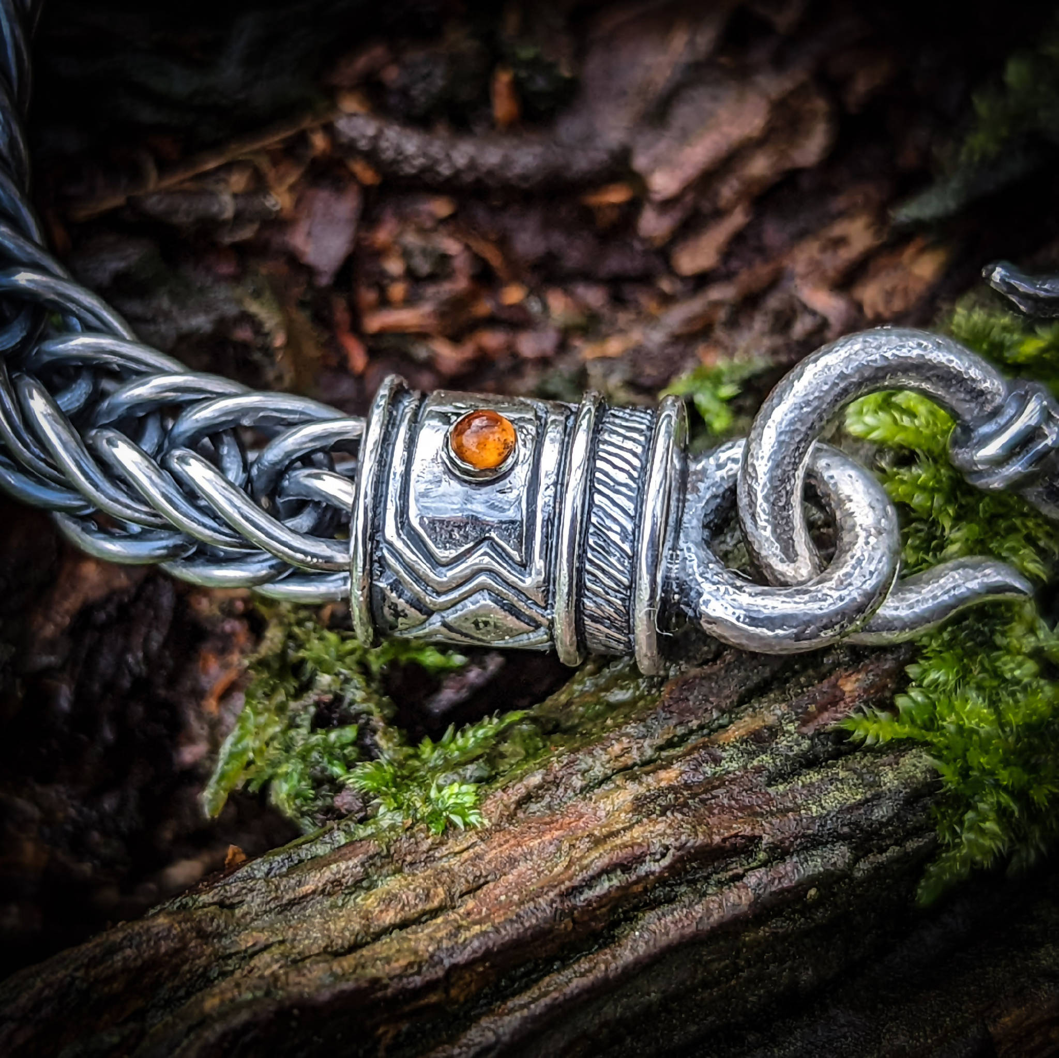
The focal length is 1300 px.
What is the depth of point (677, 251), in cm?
7.2
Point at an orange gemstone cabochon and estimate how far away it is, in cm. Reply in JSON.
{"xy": [483, 439], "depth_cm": 5.8}
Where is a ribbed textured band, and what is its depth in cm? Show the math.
Location: (613, 528)
Edges: (601, 653), (626, 408)
Size in the image = √((626 − 601)² + (653 − 408)²) = 246 px
Physical size ≈ 1.1 cm
Depth = focal length × physical size / size in the image = 1300 × 1.1 / 246 = 5.8 cm
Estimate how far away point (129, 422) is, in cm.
6.4
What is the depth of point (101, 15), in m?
0.065
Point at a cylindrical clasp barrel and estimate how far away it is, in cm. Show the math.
Location: (515, 521)
Edges: (353, 514), (674, 530)
Size in the image = √((674 − 353)² + (530 − 514)²) = 321 px
Physical size ≈ 1.5 cm
Depth = focal length × physical size / size in the image = 1300 × 1.5 / 321 = 6.1 cm
